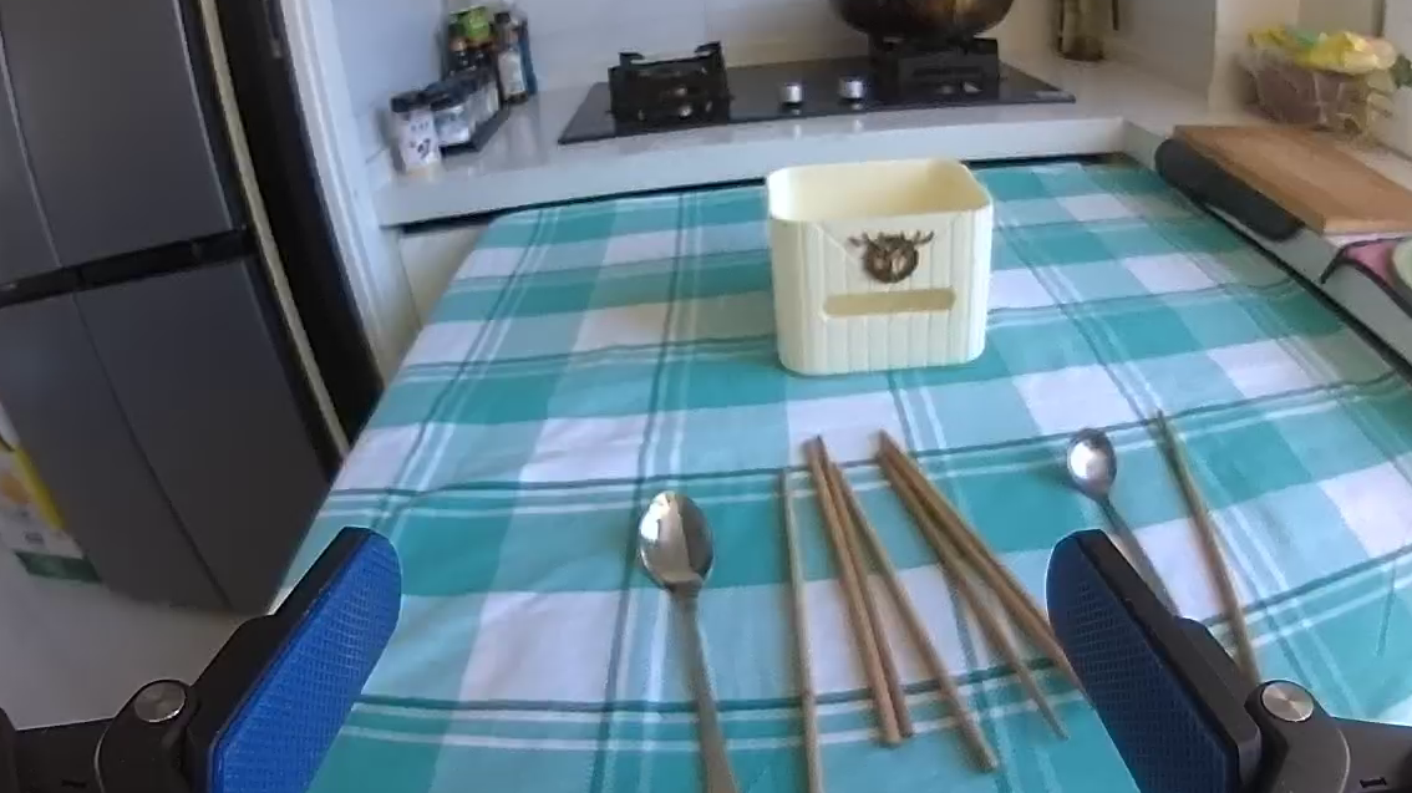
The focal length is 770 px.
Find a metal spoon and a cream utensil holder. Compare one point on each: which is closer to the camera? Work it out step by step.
Metal spoon: pixel (675, 547), depth ~ 41.2 cm
Cream utensil holder: pixel (875, 249), depth ~ 52.6 cm
Comparison: 41.2 < 52.6
Closer to the camera: metal spoon
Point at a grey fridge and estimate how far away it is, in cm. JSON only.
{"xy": [232, 412], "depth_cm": 103.2}
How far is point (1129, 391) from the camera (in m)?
0.510
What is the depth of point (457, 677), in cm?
35.3
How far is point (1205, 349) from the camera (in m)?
0.541
